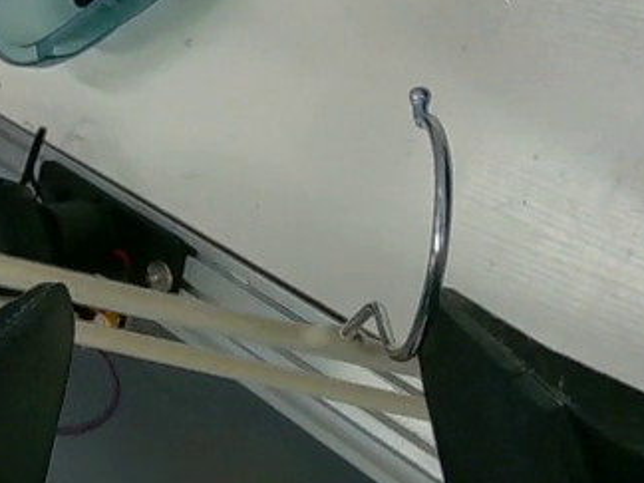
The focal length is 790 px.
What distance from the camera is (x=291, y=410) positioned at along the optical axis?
0.585m

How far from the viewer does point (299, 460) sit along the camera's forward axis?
588 millimetres

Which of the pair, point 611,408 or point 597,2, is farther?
point 597,2

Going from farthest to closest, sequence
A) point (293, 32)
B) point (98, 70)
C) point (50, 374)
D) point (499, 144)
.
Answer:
point (98, 70), point (293, 32), point (499, 144), point (50, 374)

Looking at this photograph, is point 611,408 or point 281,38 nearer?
point 611,408

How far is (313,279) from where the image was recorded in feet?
1.827

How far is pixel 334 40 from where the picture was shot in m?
0.519

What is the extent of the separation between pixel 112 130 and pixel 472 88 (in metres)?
0.336

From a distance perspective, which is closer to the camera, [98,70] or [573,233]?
[573,233]

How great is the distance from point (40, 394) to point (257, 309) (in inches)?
18.28

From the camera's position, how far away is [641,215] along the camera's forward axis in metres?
0.424

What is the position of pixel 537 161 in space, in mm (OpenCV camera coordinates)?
(120, -45, 451)

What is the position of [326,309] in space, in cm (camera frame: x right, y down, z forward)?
(0.3, 4.7, 55.7)

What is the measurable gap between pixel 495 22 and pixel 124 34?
330mm

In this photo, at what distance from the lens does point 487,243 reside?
47.6cm

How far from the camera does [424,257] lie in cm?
50.3

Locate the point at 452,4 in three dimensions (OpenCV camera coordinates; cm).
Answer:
(7.7, -14.1, 46.7)

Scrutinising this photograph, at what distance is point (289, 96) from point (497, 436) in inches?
18.30

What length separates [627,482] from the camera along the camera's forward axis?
6.9 cm

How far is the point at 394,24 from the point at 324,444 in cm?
29.4

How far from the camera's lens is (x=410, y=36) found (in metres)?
0.487

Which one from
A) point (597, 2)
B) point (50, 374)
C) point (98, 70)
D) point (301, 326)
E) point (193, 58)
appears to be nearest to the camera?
point (50, 374)

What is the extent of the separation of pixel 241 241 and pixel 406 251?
0.467 ft
